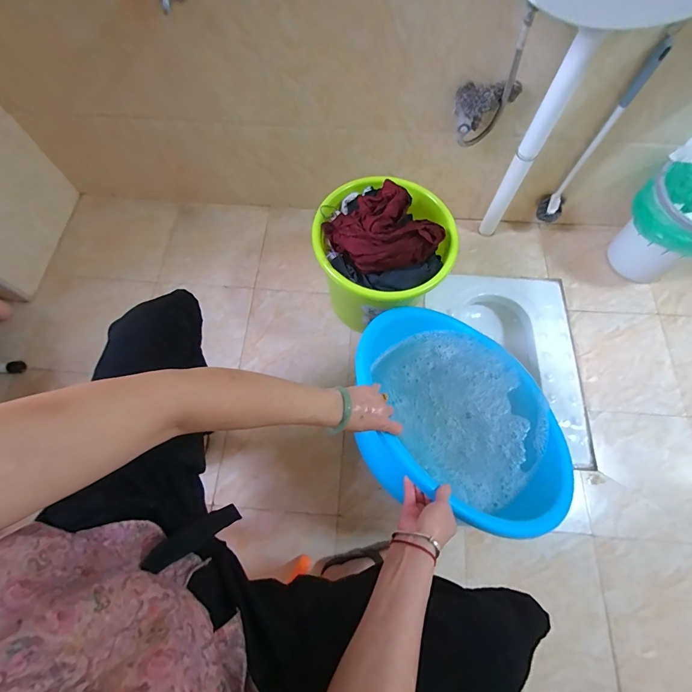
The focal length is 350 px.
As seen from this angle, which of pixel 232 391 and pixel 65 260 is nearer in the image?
pixel 232 391

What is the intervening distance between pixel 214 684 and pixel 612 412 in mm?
1045

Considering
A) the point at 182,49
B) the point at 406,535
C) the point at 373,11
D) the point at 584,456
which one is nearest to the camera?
the point at 406,535

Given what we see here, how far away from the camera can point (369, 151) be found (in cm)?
97.3

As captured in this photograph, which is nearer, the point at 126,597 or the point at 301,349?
the point at 126,597

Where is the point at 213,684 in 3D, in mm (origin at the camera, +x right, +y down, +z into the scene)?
(-99, 253, 261)

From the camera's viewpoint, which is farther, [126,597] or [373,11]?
[373,11]

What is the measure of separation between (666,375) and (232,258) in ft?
4.198

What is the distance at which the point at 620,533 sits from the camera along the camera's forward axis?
0.812 meters

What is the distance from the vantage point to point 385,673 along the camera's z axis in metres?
0.328

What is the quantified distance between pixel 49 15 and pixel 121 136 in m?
0.284

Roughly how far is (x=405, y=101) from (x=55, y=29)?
0.788 meters

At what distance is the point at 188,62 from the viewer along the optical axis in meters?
0.787

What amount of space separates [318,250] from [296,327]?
309 millimetres

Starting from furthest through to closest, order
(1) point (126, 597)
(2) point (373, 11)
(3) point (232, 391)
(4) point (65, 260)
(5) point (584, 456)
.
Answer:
(4) point (65, 260) > (5) point (584, 456) > (2) point (373, 11) > (3) point (232, 391) > (1) point (126, 597)

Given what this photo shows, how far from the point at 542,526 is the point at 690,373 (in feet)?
2.470

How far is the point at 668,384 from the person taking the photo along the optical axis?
3.082ft

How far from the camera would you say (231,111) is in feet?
2.962

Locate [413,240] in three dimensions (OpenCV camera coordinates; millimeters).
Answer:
(134, -211, 700)

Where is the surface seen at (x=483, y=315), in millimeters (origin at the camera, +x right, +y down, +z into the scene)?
(420, -95, 1068)

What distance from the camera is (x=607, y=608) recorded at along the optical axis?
2.496 ft

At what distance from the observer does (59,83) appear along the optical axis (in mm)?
888

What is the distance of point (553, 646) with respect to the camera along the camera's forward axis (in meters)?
0.754
